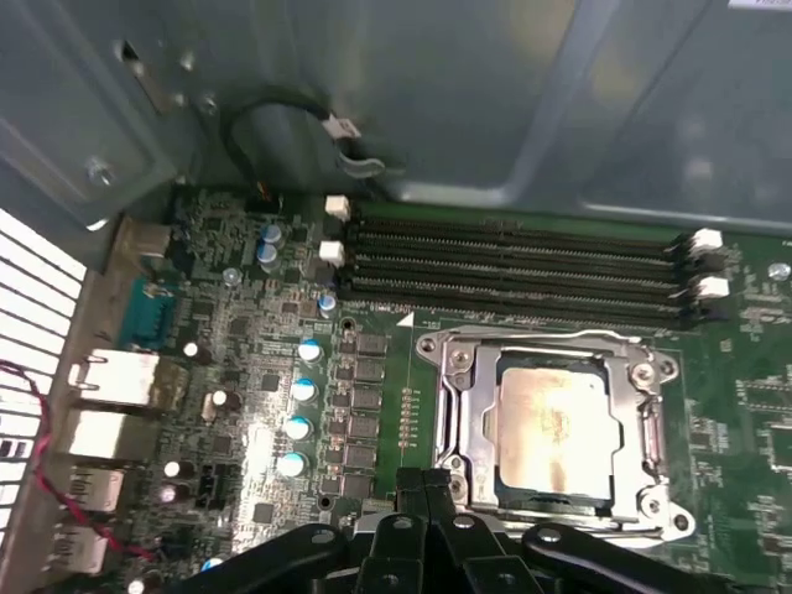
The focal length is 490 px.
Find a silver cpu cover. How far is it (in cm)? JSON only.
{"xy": [548, 432], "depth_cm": 17.5}
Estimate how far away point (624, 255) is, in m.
0.20
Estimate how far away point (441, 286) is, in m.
0.20
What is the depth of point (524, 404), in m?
0.18
